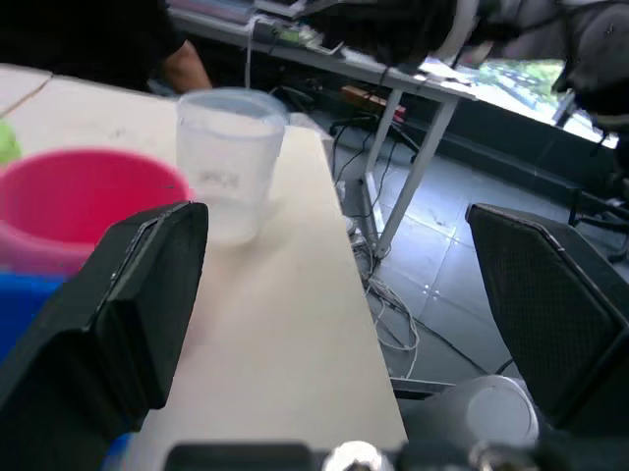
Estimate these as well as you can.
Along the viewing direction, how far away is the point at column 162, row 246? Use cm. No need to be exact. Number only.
7
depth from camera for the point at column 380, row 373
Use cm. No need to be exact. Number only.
29
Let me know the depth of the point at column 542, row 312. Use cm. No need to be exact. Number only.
7
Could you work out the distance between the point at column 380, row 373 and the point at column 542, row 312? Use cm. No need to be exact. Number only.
23
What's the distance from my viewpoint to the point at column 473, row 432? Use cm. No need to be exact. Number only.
37
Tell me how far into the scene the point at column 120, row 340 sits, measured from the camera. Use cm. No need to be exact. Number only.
6
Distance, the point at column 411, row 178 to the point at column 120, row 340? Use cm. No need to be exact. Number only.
135
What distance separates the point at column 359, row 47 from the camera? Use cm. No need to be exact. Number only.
31
